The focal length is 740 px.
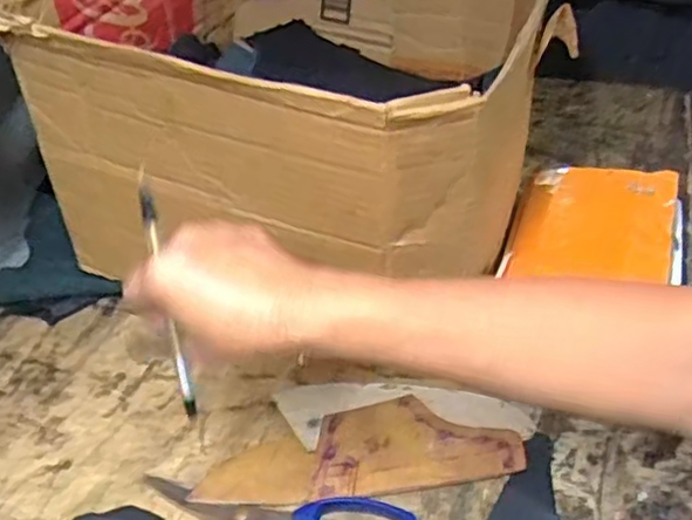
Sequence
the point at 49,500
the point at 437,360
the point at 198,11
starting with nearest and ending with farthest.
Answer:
the point at 437,360
the point at 49,500
the point at 198,11

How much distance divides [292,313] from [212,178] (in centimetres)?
17.8

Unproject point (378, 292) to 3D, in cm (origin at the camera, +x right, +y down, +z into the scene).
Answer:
(1.8, 1.7, 38.8)

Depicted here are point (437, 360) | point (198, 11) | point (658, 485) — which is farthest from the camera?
point (198, 11)

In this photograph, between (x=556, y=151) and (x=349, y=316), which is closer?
(x=349, y=316)

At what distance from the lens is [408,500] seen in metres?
0.47

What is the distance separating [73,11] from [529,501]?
0.51 meters

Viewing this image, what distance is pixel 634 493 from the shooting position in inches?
17.90

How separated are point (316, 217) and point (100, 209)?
0.640 ft

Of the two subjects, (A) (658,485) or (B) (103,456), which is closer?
(A) (658,485)

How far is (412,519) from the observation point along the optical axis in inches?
17.83

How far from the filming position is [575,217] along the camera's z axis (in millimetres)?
609

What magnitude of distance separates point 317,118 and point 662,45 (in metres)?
0.68

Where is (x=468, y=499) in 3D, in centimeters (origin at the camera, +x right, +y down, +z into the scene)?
(7.9, 15.3, 46.6)

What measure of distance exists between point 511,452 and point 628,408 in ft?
0.49

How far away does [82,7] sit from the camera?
623mm

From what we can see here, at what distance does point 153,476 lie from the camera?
51.7 cm

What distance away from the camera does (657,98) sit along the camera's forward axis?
0.87m

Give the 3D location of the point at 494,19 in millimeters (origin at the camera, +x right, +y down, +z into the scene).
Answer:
(155, -249, 755)

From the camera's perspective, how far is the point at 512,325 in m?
0.36

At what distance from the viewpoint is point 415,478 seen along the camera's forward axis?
0.48 m

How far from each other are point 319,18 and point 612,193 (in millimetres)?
394

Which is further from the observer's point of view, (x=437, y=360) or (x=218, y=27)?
(x=218, y=27)
